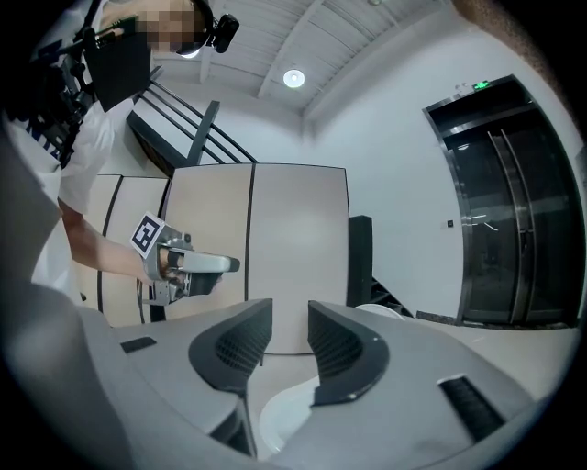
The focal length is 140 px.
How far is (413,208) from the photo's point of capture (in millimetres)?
1664

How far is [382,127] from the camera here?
78.28 inches

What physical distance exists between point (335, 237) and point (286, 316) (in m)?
0.80

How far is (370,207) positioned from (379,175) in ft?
2.06

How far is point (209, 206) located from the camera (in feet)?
3.75

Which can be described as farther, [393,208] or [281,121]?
[281,121]

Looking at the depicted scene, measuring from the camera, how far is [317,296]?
1.11m

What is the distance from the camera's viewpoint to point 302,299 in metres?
1.10

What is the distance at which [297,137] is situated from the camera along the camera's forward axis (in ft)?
12.65

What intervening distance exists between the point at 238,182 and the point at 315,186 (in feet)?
2.31

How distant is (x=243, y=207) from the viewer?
3.812 ft

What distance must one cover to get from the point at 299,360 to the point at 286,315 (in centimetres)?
46.3

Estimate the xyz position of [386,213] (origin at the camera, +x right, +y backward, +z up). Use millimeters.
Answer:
(1667, -2059, 330)

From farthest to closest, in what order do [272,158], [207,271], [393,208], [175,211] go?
1. [272,158]
2. [393,208]
3. [175,211]
4. [207,271]

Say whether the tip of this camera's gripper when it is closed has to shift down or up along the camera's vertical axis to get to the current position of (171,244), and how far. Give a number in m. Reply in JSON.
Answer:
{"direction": "up", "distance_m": 0.033}

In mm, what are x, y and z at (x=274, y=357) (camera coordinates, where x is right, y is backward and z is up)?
(-127, -1002, -1135)

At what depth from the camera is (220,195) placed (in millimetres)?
1161

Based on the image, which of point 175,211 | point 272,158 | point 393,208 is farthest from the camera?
point 272,158

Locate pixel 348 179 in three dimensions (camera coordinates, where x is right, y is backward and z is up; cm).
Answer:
(131.6, -282.1, 118.4)

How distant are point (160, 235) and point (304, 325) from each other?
1.26m

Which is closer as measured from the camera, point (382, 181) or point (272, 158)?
point (382, 181)

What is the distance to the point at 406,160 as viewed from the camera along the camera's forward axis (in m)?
1.70

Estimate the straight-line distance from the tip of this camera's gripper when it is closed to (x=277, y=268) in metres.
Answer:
1.05

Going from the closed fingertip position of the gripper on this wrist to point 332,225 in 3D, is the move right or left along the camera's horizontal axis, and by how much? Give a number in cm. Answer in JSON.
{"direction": "right", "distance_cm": 39.0}

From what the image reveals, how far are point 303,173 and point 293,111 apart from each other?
4.64m

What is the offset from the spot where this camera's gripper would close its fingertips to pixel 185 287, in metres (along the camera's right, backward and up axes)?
(-0.186, -0.107, -0.050)
